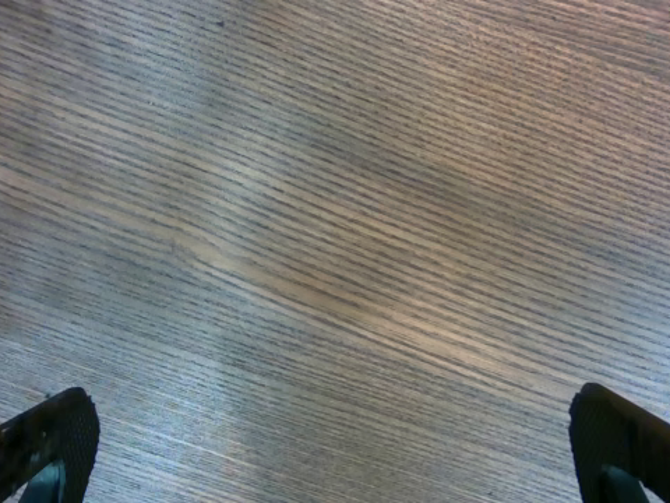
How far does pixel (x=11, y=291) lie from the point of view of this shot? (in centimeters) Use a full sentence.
Pixel (x=11, y=291) lies at roughly 15.0 centimeters from the camera.

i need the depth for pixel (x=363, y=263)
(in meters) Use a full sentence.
Along the camera's viewing axis, pixel (x=363, y=263) is 0.140 meters out.

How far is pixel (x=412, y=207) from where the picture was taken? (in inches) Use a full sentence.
Pixel (x=412, y=207) lies at roughly 5.4 inches from the camera.

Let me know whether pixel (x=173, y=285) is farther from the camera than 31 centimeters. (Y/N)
N.

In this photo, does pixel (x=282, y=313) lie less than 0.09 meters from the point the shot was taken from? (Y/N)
N.

